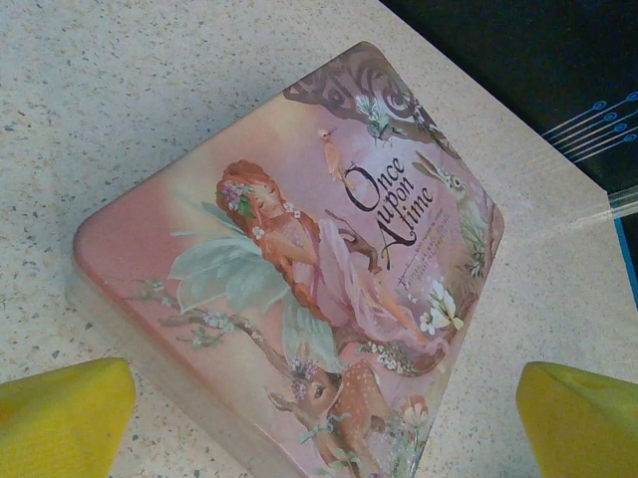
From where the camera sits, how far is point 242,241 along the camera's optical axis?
16.7 cm

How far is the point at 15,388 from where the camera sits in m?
0.074

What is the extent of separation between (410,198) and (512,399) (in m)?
0.270

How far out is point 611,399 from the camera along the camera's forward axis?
0.230 ft

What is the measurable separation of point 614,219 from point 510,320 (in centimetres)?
51.6

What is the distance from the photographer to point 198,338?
0.144 metres

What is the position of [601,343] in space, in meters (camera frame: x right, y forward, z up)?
(0.400, 0.543, -0.148)

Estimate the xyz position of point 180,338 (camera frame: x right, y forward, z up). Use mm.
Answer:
(-50, 141, -36)

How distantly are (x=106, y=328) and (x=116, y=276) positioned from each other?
6.0 cm

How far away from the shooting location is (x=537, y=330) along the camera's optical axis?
1.484 ft

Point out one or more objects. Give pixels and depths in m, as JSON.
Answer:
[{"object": "tin", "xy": [298, 259], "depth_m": 0.181}]

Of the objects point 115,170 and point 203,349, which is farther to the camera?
point 115,170

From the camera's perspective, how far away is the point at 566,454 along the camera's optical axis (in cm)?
7.6

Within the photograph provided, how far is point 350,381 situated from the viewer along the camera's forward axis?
17.7cm

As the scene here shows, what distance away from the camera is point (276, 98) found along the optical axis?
207 mm

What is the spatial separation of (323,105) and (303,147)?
37 mm

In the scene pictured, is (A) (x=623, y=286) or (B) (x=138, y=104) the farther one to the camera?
(A) (x=623, y=286)

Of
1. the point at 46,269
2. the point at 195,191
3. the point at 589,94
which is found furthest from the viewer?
the point at 589,94
